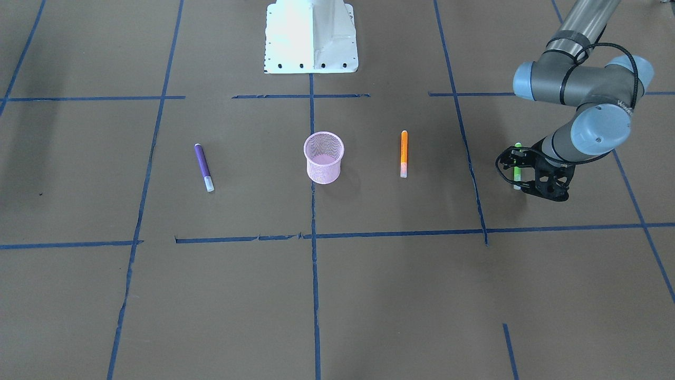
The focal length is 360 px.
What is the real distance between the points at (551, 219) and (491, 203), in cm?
14.7
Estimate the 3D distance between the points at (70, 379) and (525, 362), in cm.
90.1
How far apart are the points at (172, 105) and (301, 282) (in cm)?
58.7
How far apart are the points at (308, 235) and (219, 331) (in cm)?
27.3
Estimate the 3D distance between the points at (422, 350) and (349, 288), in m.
0.193
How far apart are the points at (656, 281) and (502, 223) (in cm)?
35.5
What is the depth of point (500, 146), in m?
0.960
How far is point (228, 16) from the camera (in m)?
1.112
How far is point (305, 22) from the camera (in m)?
0.945
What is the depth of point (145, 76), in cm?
100.3
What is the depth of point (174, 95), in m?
0.976
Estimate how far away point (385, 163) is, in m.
0.924
